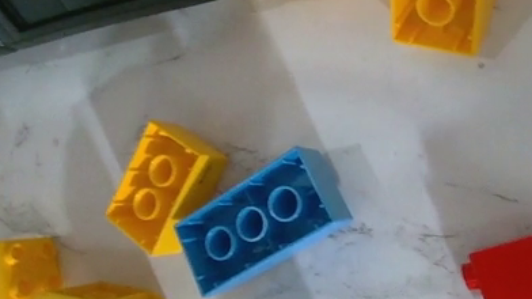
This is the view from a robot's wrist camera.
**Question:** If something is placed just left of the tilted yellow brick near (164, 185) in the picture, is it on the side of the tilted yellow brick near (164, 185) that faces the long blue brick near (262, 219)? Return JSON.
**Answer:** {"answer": "no"}

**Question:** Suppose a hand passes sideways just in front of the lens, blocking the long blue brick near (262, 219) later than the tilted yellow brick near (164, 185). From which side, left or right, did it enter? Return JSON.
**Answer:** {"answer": "left"}

